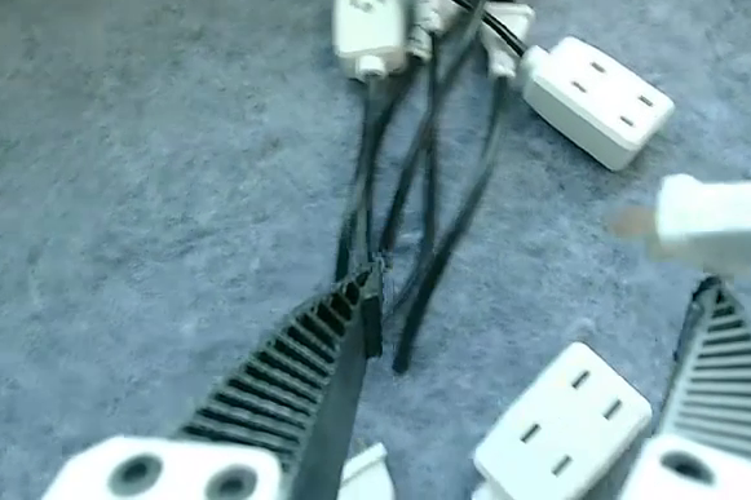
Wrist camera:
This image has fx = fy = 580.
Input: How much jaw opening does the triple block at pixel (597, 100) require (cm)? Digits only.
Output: 3.1
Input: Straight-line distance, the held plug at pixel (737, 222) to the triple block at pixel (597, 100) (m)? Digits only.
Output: 0.122
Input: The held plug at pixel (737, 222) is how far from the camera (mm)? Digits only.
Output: 92
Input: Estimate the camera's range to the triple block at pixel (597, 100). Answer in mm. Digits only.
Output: 207
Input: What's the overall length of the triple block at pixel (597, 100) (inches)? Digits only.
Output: 2.1
